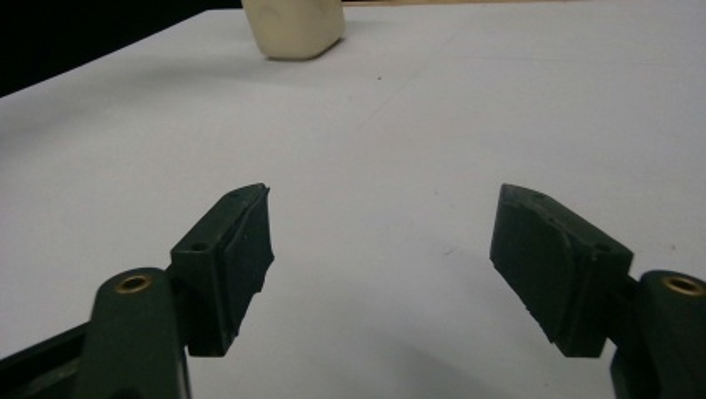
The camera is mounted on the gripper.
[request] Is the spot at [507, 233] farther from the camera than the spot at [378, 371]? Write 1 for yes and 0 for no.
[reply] 0
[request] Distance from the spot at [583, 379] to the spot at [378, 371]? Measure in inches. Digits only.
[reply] 2.6
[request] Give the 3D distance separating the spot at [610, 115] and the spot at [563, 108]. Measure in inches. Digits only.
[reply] 1.0
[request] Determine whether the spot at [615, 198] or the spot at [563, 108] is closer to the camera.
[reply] spot at [615, 198]
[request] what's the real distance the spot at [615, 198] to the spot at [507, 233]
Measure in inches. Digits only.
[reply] 4.2
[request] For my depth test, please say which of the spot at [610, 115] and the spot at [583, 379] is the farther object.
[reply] spot at [610, 115]
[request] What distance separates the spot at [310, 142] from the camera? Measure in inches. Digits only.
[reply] 9.9
